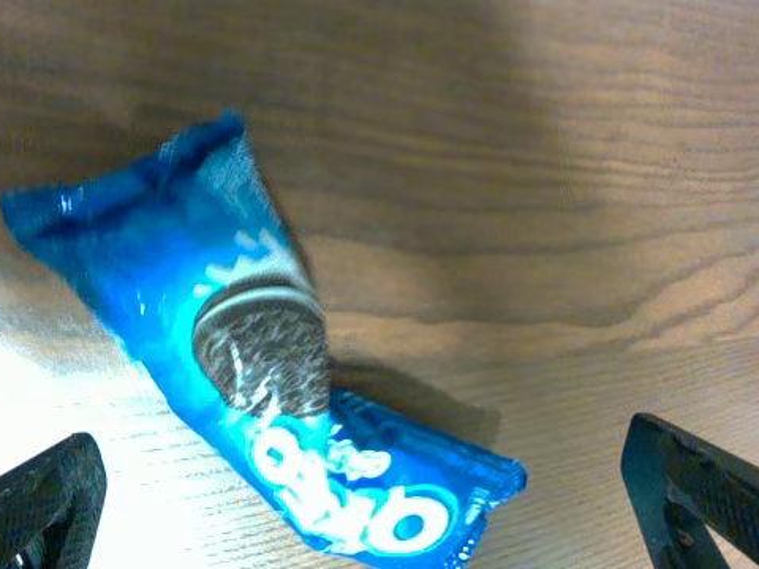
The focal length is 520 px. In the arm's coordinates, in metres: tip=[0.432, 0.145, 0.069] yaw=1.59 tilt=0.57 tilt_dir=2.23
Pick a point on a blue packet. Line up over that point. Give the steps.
Blue packet: at (160, 237)
Where the gripper would land: (270, 398)
Gap right in the picture ≈ -0.026 m
Gap up in the picture ≈ 0.043 m
Picture right, in the arm's axes = (cos(yaw), sin(yaw)) = (cos(1.59), sin(1.59)) = (-0.019, 1.000)
Picture up, in the arm's axes = (-sin(yaw), cos(yaw)) = (-1.000, -0.019)
Move = gap right × picture right + gap up × picture up = -0.026 × (-0.019, 1.000) + 0.043 × (-1.000, -0.019) = (-0.043, -0.027) m
New position = tip + move = (0.432, 0.145) + (-0.043, -0.027) = (0.389, 0.118) m
Distance to move = √((-0.043)² + (-0.027)²) = 0.051 m
Lined up to begin with (within 0.02 m)? 0.051 ≥ 0.02, so no
